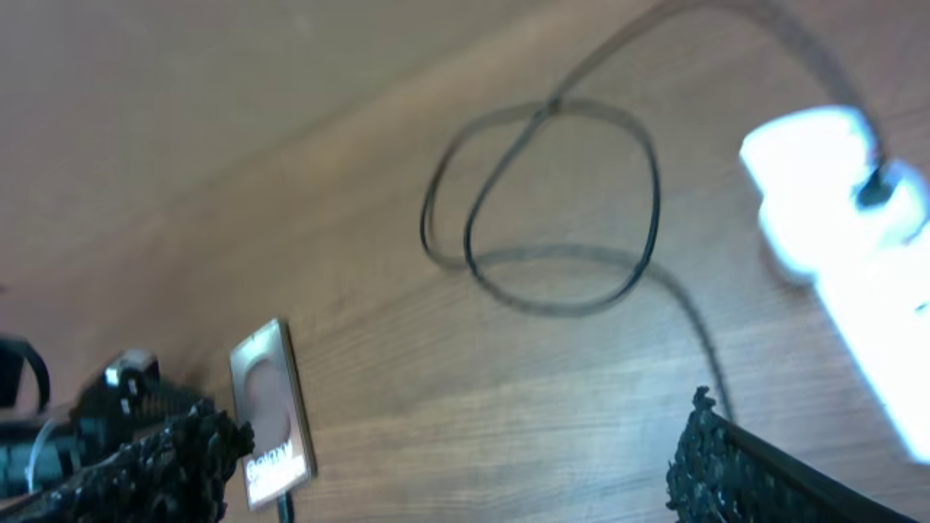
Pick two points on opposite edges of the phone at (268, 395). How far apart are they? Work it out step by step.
Physical size ≈ 16.4 cm
Edge pixels: (259, 329), (283, 495)
Size in pixels = √((283 − 259)² + (495 − 329)²) = 168 px
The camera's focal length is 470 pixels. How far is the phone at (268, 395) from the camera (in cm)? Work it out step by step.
Depth = focal length × physical size ÷ size in pixels = 470 × 16.4 ÷ 168 = 45.9 cm
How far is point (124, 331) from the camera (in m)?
0.633
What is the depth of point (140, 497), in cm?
6.7
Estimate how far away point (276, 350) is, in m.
0.469
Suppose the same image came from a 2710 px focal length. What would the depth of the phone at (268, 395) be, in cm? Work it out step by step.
Depth = focal length × physical size ÷ size in pixels = 2710 × 16.4 ÷ 168 = 264.5 cm
